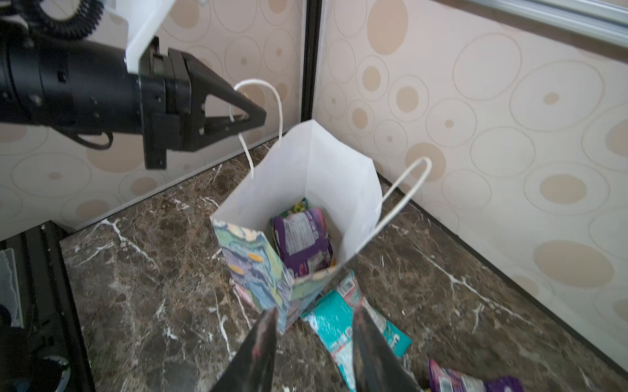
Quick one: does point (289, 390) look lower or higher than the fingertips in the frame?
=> In the frame, point (289, 390) appears lower than the fingertips.
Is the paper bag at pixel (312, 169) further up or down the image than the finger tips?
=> In the image, the paper bag at pixel (312, 169) appears further up.
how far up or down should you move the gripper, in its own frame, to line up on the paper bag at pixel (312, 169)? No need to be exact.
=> Move the gripper 2 in down.
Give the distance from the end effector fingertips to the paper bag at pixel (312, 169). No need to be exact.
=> 13 in from the fingertips.
